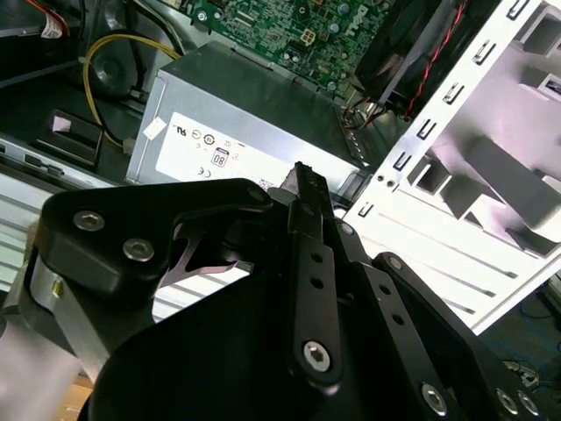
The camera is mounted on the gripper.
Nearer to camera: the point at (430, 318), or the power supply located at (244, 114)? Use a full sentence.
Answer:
Comparing how far the point at (430, 318) and the power supply located at (244, 114) are from the camera, the nearer is the point at (430, 318).
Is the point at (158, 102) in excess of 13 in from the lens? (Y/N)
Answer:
N
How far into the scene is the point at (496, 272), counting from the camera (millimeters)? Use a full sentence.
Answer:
From the lens, the point at (496, 272) is about 464 mm away.
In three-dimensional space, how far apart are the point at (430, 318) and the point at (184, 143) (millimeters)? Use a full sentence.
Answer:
The segment joining the point at (430, 318) and the point at (184, 143) has a length of 170 mm.
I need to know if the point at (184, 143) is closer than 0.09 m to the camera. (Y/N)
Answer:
N
